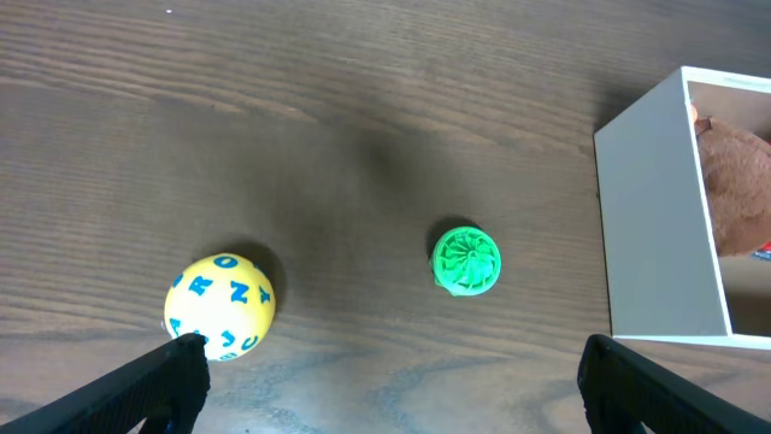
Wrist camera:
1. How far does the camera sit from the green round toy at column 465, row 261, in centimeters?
approximately 28.9 cm
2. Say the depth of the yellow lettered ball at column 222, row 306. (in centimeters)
approximately 22.8 cm
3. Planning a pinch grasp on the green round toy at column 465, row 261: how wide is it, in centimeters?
approximately 5.3 cm
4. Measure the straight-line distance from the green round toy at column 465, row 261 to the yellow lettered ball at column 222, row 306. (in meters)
approximately 0.167 m
